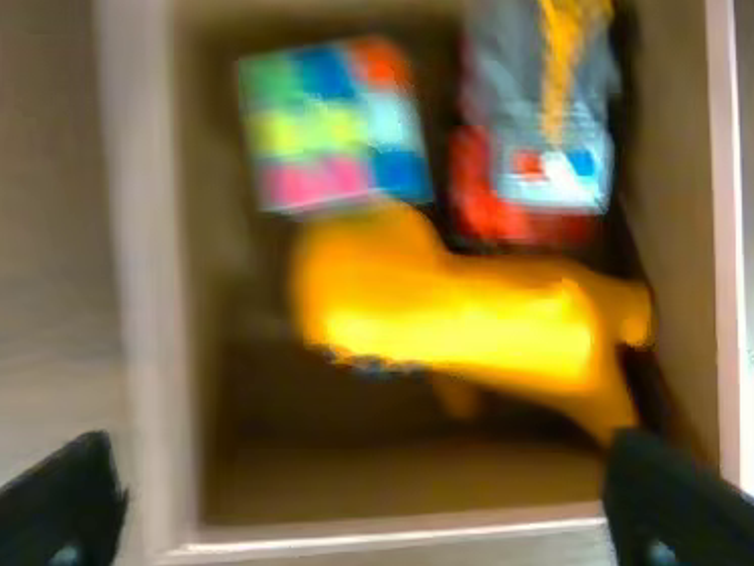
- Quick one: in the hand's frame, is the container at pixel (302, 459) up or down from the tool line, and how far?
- 13.6 centimeters down
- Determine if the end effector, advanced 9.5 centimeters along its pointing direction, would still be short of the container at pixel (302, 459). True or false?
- true
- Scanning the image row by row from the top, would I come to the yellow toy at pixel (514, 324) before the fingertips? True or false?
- true
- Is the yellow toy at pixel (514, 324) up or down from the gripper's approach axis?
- down
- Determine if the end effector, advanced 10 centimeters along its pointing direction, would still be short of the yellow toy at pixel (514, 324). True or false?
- true
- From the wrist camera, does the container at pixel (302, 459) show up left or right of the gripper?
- left
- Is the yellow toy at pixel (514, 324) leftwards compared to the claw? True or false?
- false
